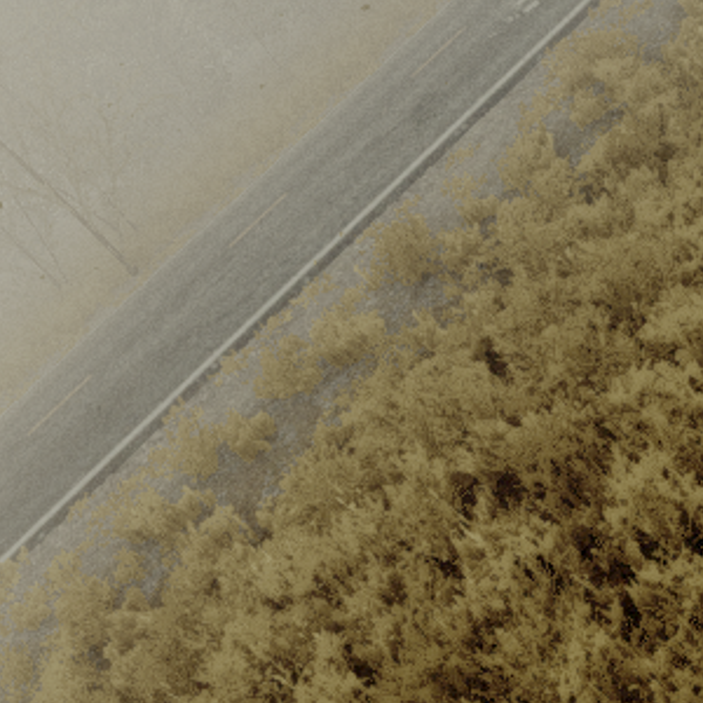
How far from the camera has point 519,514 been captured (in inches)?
208

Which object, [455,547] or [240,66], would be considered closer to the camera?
[455,547]

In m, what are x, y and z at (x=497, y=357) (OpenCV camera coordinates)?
(1.31, 0.05, 6.91)

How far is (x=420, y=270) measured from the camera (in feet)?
27.9

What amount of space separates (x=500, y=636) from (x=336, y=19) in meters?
29.8

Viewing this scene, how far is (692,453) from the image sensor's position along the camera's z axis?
4.52 meters

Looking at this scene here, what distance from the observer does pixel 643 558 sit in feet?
13.5

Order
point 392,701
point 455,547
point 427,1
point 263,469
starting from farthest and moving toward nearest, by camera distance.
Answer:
point 427,1 > point 263,469 > point 455,547 > point 392,701

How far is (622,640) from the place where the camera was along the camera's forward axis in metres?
3.89

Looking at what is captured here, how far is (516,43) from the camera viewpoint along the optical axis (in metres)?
12.3

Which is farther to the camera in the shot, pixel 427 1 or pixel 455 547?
pixel 427 1

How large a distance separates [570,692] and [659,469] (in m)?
1.34

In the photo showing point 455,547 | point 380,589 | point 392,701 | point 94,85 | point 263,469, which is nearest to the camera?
point 392,701

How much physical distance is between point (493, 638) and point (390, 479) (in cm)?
203

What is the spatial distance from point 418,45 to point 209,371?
1025 cm

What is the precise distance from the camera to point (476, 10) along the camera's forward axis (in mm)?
15547

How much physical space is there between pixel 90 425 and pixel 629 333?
8403 millimetres

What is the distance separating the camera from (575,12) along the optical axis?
1177cm

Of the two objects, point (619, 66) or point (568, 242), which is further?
point (619, 66)

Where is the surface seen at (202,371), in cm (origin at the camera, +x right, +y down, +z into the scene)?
(-210, 27, 1035)

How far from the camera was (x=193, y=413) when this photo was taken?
9652 millimetres

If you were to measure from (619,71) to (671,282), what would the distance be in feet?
12.4

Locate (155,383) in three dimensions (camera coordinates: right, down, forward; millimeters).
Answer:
(-2942, 462, 11014)
